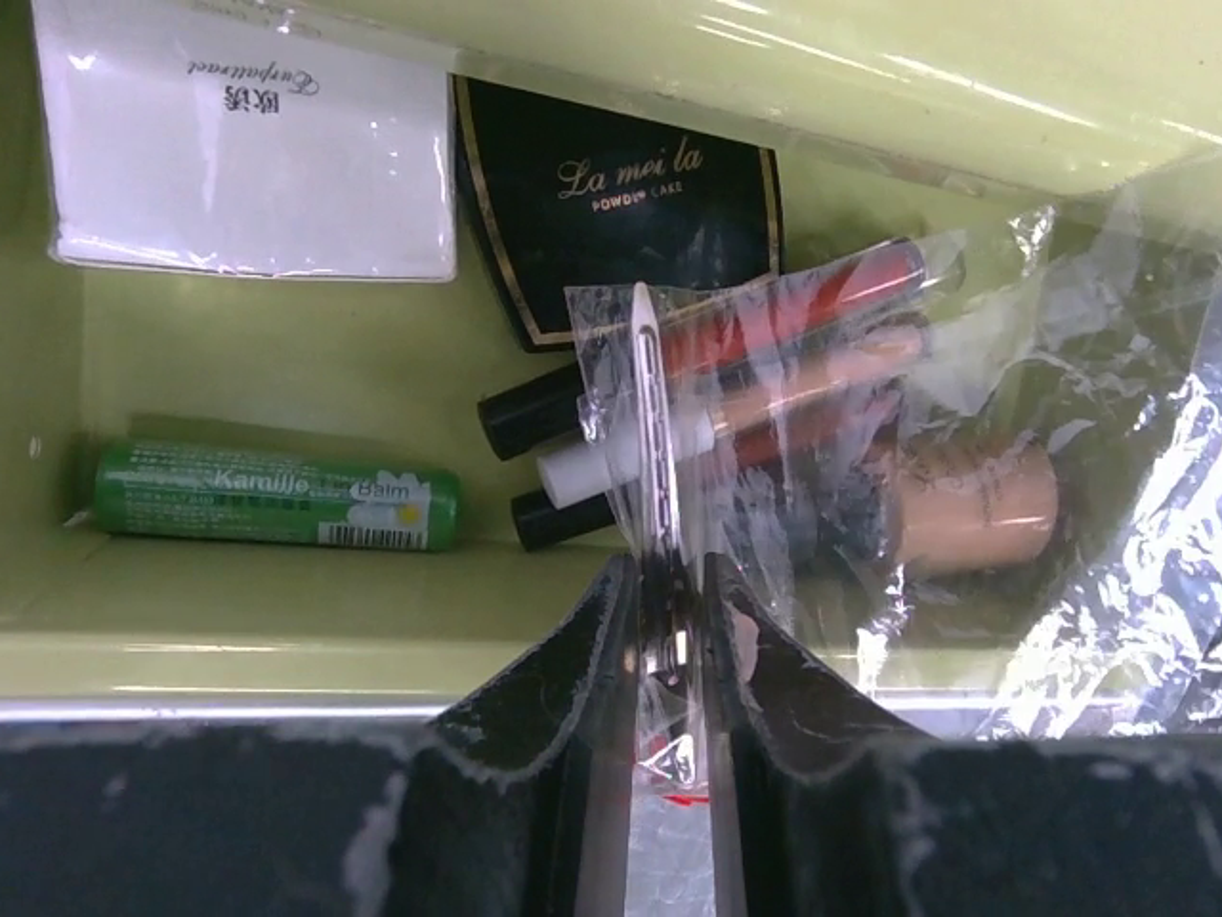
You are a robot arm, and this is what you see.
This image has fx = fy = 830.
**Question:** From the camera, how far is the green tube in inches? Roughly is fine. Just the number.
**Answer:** 6

